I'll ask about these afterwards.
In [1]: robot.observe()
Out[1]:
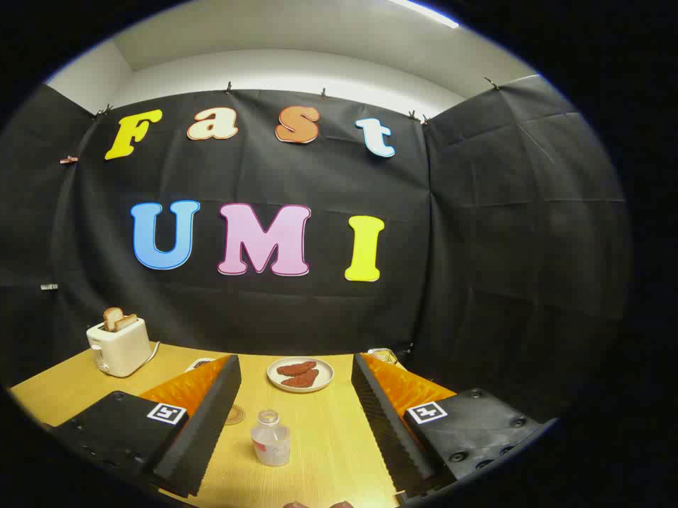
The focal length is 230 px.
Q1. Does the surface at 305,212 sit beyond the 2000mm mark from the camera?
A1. Nope.

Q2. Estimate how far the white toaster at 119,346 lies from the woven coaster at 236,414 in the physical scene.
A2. 392mm.

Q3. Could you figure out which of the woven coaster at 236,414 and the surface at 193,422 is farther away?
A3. The woven coaster at 236,414.

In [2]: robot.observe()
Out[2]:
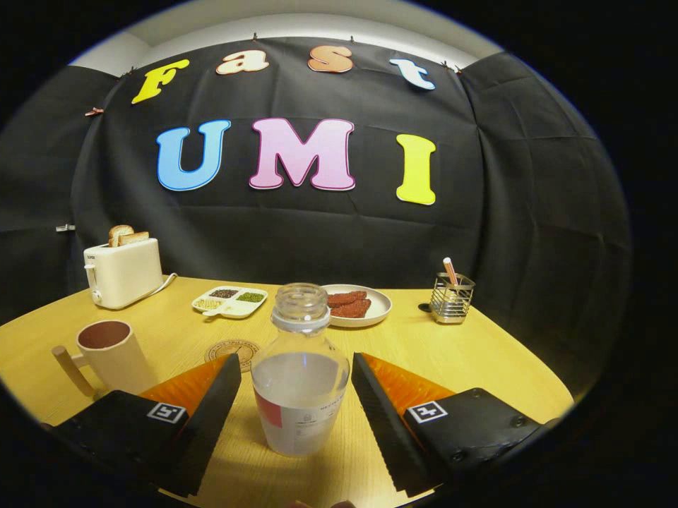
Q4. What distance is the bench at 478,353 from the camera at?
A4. 318mm.

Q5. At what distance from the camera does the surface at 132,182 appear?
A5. 613mm.

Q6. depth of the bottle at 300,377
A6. 105mm.

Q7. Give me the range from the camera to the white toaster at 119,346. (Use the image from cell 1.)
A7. 358mm.

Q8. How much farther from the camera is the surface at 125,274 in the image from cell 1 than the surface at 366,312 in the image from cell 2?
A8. 174mm.

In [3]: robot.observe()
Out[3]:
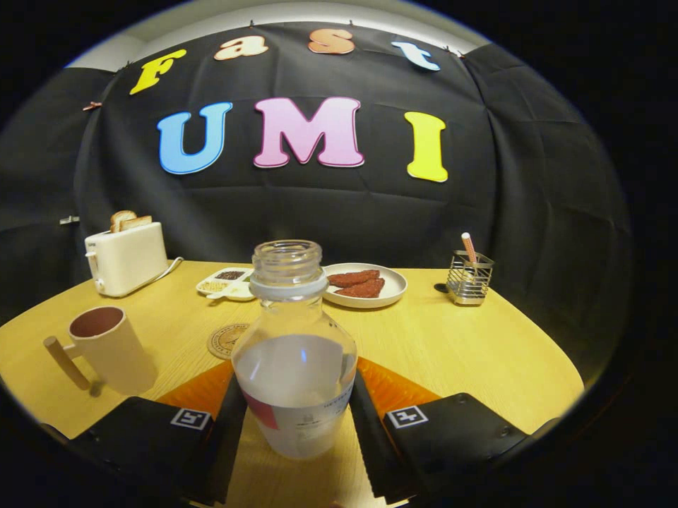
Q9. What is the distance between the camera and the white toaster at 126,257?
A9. 359mm.

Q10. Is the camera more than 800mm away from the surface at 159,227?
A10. Nope.

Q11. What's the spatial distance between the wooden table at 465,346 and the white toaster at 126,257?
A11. 689mm.

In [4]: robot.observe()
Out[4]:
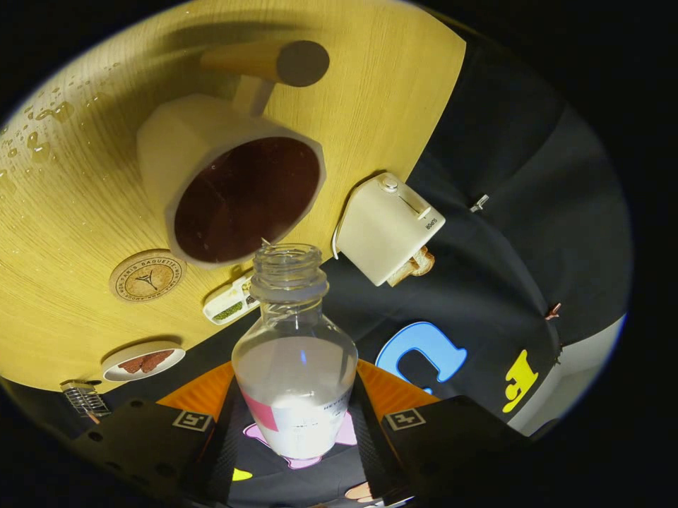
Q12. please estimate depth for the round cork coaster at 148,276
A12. 191mm.

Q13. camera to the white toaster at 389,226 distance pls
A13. 391mm.

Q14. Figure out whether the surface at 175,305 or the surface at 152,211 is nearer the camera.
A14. The surface at 152,211.

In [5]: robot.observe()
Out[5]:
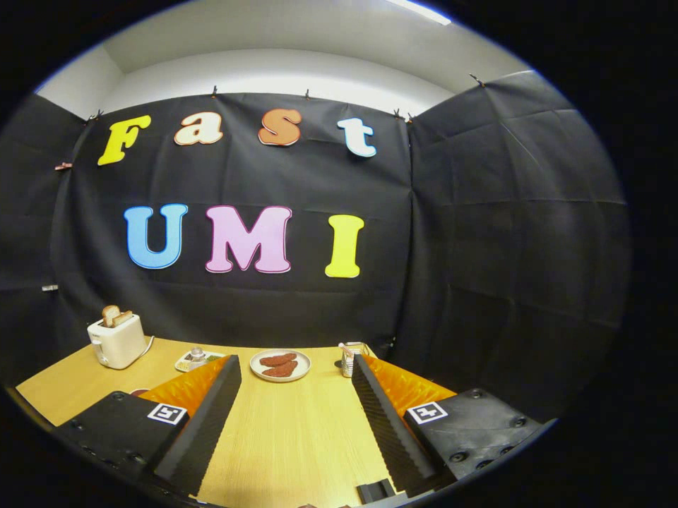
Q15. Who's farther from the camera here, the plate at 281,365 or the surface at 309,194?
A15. The surface at 309,194.

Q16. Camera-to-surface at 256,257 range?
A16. 882mm.

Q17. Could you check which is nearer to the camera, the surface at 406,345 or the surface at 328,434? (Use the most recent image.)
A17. The surface at 328,434.

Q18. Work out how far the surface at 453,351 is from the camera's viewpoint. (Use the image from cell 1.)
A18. 815mm.

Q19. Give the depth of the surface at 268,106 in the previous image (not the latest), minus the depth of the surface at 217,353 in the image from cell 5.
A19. -516mm.

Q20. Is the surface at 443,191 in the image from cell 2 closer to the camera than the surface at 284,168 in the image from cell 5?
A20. Yep.

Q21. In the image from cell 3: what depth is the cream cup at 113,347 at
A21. 114mm.

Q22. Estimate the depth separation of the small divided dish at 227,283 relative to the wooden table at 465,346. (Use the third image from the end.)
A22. 174mm.

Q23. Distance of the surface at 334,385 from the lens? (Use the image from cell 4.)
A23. 88mm.

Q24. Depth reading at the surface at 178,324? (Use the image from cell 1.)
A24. 713mm.

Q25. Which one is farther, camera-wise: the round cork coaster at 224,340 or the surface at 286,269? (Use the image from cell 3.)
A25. The round cork coaster at 224,340.

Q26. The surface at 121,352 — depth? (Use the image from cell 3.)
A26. 123mm.

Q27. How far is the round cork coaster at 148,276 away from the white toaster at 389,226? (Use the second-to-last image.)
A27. 366mm.

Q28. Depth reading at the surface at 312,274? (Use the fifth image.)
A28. 952mm.

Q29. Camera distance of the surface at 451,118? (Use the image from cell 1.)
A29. 941mm.

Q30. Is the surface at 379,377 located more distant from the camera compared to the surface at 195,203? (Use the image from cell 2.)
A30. Nope.

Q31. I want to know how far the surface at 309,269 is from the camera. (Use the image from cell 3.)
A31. 92mm.

